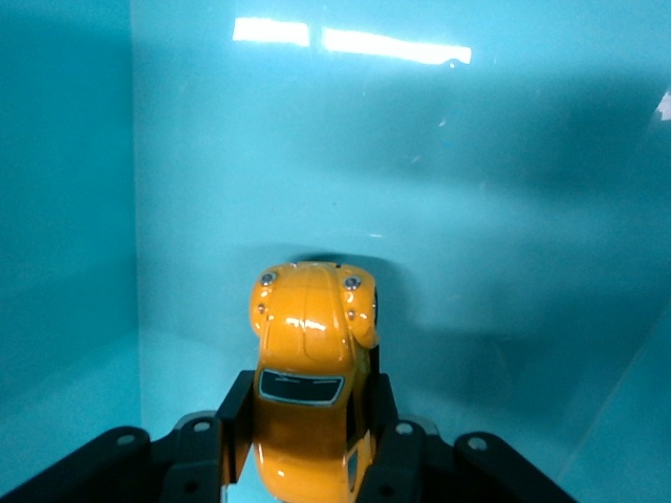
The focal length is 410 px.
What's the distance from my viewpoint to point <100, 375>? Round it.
roughly 19 cm
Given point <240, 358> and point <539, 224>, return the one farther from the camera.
point <240, 358>
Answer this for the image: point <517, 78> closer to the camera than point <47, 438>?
yes
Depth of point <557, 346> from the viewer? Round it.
roughly 16 cm
